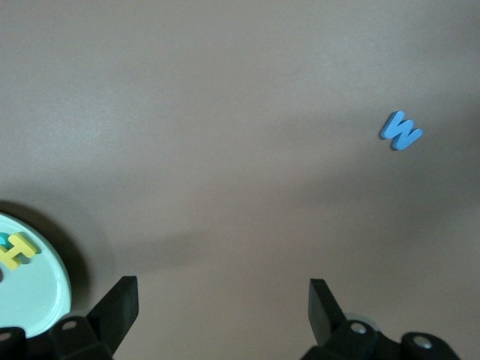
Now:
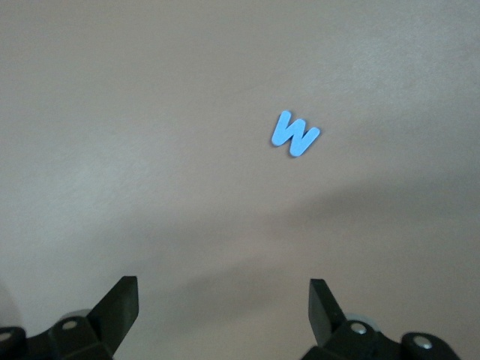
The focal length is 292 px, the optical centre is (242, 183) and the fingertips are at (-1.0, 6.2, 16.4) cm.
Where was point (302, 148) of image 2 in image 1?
[406, 144]
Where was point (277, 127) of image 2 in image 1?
[391, 123]
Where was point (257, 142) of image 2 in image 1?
[370, 133]
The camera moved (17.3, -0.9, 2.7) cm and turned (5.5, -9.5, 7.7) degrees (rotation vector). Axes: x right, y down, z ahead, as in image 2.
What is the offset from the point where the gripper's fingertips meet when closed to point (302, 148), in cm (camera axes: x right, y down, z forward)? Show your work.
In image 1: (406, 144)
Lens distortion: small
Corrected for the turn = (406, 144) rotated by (-5.5, 9.5, -7.7) degrees = (468, 142)
Parallax in x = 468 - 302 = 166 px
Pixels from centre = 468 - 242 = 226 px
Depth = (focal length * move right - pixels from centre * move ahead) / parallax = (292 * 17.3 - 226 * 2.7) / 166 = (5051.6 - 610.2) / 166 = 4441.4 / 166 = 26.8 cm
Right of the camera = (x - centre x) * depth / focal length = (302 - 242) * 26.8 / 292 = 5.5 cm
Down from the camera = (y - centre y) * depth / focal length = (148 - 183) * 26.8 / 292 = -3.2 cm
Offset = (right, down, depth) - fingertips = (5.5, -3.2, 26.8) - (-1.0, 6.2, 16.4) = (6.5, -9.4, 10.4) cm
If I closed now, would that point be between the fingertips? no
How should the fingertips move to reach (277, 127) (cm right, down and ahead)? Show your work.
In image 1: (391, 123)
Lens distortion: small
Corrected for the turn = (391, 123) rotated by (-5.5, 9.5, -7.7) degrees = (446, 123)
Parallax in x = 446 - 277 = 169 px
Pixels from centre = 446 - 242 = 204 px
Depth = (focal length * move right - pixels from centre * move ahead) / parallax = (292 * 17.3 - 204 * 2.7) / 169 = (5051.6 - 550.8) / 169 = 4500.8 / 169 = 26.6 cm
Right of the camera = (x - centre x) * depth / focal length = (277 - 242) * 26.6 / 292 = 3.2 cm
Down from the camera = (y - centre y) * depth / focal length = (127 - 183) * 26.6 / 292 = -5.1 cm
Offset = (right, down, depth) - fingertips = (3.2, -5.1, 26.6) - (-1.0, 6.2, 16.4) = (4.2, -11.3, 10.2) cm
If I closed now, would that point be between the fingertips? no
